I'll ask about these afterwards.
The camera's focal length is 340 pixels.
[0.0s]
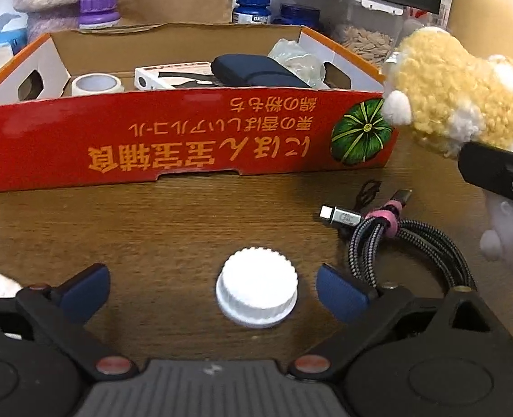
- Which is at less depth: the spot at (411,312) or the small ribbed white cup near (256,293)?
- the spot at (411,312)
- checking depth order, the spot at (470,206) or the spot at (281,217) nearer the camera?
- the spot at (281,217)
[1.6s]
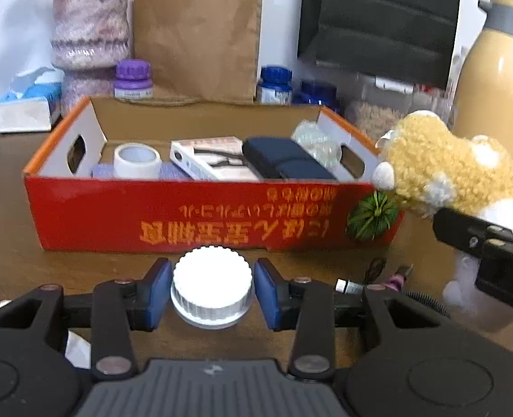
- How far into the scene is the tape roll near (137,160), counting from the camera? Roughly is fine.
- approx. 35 cm
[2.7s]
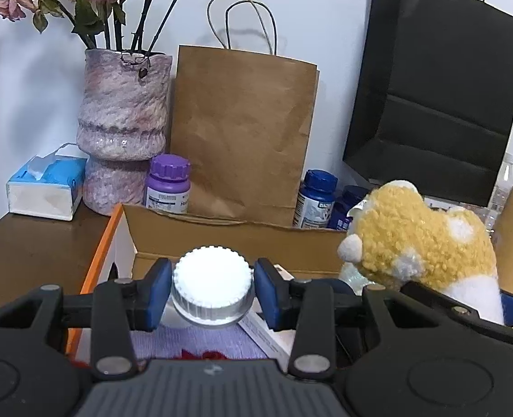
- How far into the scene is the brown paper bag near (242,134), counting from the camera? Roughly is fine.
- approx. 47 cm
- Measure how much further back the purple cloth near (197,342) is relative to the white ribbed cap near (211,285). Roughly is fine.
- approx. 15 cm
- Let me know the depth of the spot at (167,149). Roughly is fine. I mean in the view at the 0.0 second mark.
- approx. 21 cm
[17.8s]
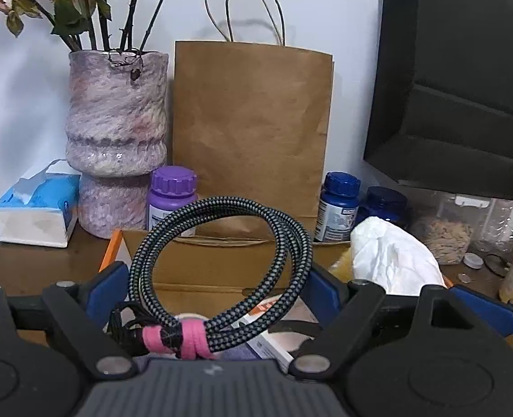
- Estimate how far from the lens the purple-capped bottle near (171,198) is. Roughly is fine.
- approx. 38 cm
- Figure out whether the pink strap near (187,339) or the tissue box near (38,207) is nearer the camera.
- the pink strap
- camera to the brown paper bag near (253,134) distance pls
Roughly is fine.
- approx. 41 cm
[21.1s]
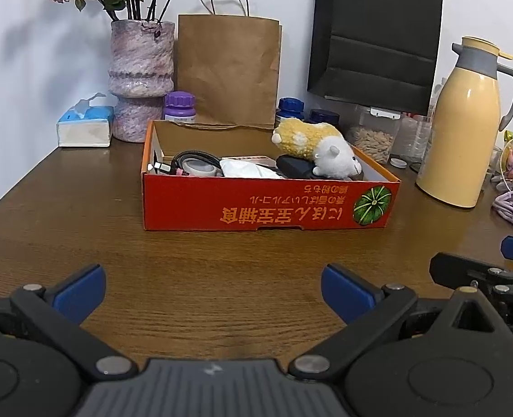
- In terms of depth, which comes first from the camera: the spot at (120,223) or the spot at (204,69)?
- the spot at (120,223)
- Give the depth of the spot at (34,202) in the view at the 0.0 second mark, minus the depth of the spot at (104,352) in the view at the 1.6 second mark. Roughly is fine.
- 14 cm
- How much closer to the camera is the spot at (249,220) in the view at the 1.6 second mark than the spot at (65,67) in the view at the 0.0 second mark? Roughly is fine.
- 8 cm
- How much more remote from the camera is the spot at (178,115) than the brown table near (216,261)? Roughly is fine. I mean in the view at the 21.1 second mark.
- approx. 25 cm
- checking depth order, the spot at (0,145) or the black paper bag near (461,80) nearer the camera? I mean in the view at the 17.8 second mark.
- the black paper bag near (461,80)
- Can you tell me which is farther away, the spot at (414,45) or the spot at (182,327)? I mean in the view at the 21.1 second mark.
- the spot at (414,45)
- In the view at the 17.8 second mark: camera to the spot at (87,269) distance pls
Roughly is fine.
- approx. 35 cm
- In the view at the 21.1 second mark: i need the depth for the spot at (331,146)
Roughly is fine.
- approx. 43 cm
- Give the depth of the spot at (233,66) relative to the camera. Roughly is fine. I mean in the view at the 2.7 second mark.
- approx. 44 cm
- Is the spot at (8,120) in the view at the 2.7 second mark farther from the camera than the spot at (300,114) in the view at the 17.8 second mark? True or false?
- true
